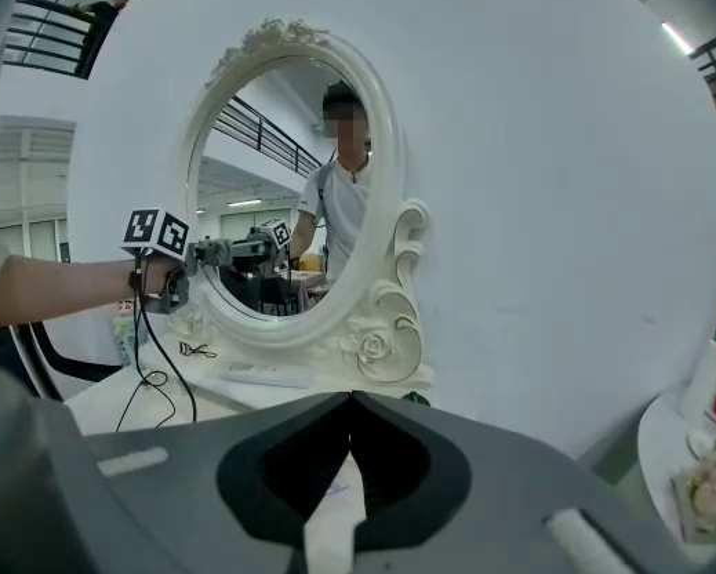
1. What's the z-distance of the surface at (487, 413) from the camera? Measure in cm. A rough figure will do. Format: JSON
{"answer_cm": 36}
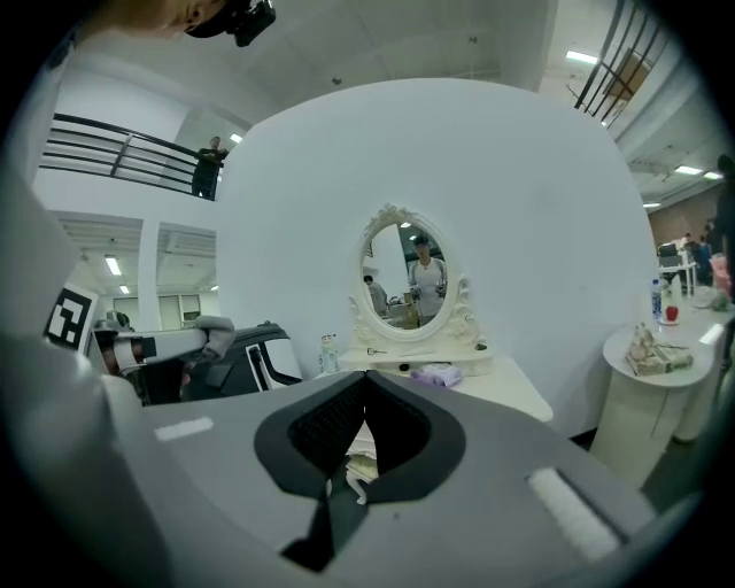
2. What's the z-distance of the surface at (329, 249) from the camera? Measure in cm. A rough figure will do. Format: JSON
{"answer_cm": 101}
